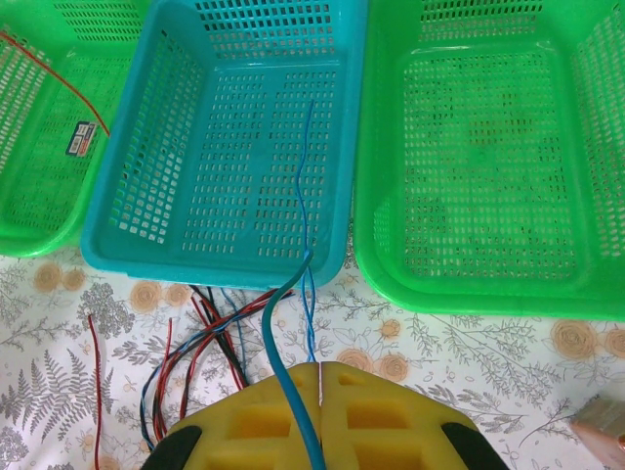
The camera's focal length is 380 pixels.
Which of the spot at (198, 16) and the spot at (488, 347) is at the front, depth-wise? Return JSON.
{"estimate": "spot at (488, 347)"}

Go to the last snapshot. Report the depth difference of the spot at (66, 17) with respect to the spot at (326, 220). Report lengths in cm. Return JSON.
{"estimate_cm": 11.1}

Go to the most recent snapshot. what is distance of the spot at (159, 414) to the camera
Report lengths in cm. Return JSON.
{"estimate_cm": 41.1}

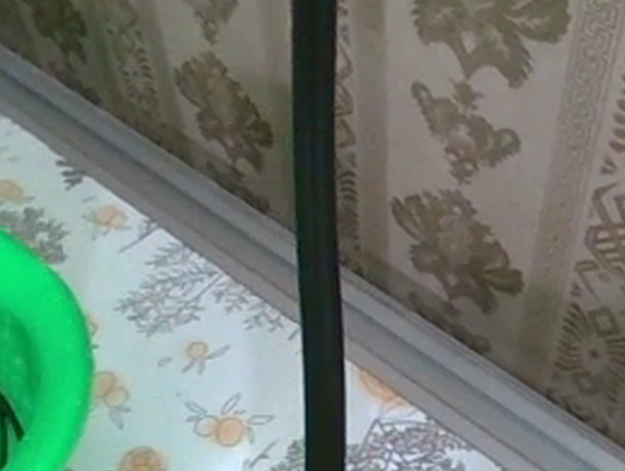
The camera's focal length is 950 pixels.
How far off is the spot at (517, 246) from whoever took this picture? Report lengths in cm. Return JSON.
{"estimate_cm": 37.7}

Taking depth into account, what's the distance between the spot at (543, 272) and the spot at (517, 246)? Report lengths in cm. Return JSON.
{"estimate_cm": 1.5}

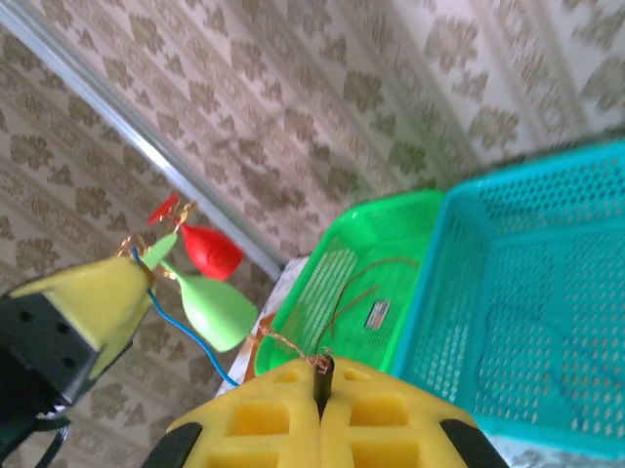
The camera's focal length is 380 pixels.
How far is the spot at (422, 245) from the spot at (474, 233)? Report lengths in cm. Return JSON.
{"estimate_cm": 12.7}

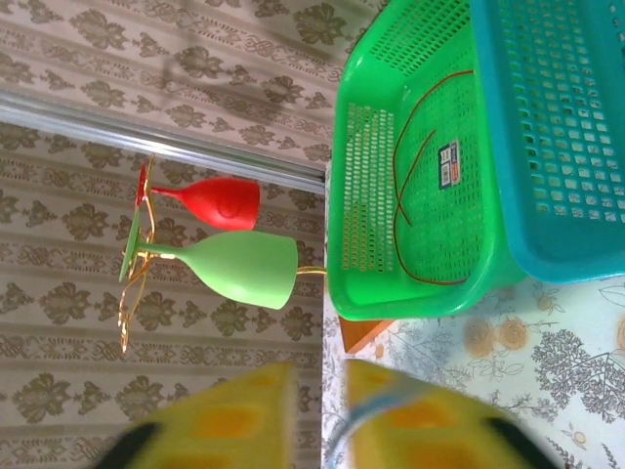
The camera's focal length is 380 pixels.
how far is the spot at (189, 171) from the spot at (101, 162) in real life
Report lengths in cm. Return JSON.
{"estimate_cm": 15.7}

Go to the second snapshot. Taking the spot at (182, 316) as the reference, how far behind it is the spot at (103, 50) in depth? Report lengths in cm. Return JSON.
{"estimate_cm": 10.1}

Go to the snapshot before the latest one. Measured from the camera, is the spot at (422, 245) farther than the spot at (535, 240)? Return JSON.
{"estimate": true}

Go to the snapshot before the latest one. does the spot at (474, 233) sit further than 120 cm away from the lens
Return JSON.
{"estimate": false}

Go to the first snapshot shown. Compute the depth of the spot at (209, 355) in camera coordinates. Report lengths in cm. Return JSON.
{"estimate_cm": 42.3}

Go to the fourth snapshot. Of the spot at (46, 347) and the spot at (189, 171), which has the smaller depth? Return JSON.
{"estimate": "spot at (46, 347)"}

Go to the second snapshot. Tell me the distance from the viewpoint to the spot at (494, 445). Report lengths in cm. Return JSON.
{"estimate_cm": 38.6}

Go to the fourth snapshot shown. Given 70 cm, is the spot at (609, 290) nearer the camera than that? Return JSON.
{"estimate": true}

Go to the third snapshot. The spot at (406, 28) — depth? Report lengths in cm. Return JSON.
{"estimate_cm": 48.2}

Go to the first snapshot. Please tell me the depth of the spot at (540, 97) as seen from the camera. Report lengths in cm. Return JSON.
{"estimate_cm": 43.9}

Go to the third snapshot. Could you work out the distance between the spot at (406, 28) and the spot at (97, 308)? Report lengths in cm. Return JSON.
{"estimate_cm": 48.0}

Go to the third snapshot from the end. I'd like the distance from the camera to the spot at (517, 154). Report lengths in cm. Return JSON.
{"estimate_cm": 34.1}

